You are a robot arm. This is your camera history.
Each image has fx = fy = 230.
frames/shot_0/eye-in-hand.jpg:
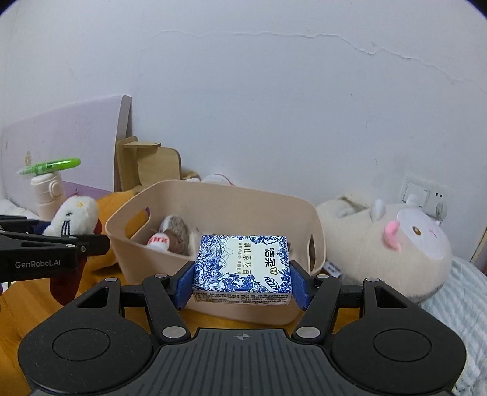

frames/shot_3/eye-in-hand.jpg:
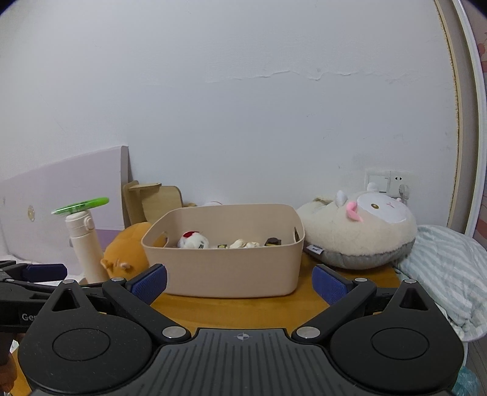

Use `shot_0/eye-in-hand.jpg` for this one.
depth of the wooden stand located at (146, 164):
60 cm.
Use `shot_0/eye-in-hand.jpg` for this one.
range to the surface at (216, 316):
28 cm.
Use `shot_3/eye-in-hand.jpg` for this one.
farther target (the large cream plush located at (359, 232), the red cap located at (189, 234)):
The red cap.
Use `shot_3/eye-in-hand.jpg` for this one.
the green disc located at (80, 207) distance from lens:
37 cm.
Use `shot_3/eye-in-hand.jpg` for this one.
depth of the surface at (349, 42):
47 cm.
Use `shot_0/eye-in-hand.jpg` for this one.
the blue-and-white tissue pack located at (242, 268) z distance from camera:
13 cm.
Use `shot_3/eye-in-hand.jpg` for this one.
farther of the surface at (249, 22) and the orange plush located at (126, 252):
The surface at (249, 22).
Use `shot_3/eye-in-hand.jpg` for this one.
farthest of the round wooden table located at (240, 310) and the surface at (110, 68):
The surface at (110, 68).
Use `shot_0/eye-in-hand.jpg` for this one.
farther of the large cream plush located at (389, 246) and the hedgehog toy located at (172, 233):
The hedgehog toy.
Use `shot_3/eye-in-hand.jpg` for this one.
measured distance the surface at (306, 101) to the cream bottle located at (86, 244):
66 cm.
